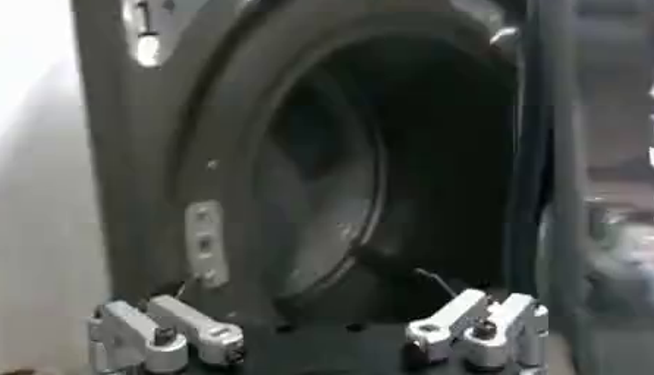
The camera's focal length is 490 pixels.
How far away from the viewer does pixel column 148, row 44 sit (millimetres)? Leave out the unit.
Answer: 471
How far away from the viewer does pixel column 157, row 141 sit (millimetres)? Leave out the unit.
Answer: 483
How far away from the viewer does pixel column 122, row 148 sit (millimetres)? Leave out the unit.
Answer: 483
How far away from the viewer does pixel column 195, row 63 sit (millimetres)? Leave out the unit.
Answer: 485
How far away from the viewer does pixel column 56, row 252 sit (millimetres)? Leave out the unit.
Answer: 1201
How far away from the viewer does pixel column 35, row 298 sit (millimetres)? Leave out the unit.
Answer: 1187
I want to know how far pixel column 203, row 119 is from the camera. I need it in millimetres. Leave out the unit.
Answer: 501
Roughly how far is pixel column 157, row 141 from pixel column 203, row 119 in the actual scene (millimetres)? Leave out the unit.
Answer: 52
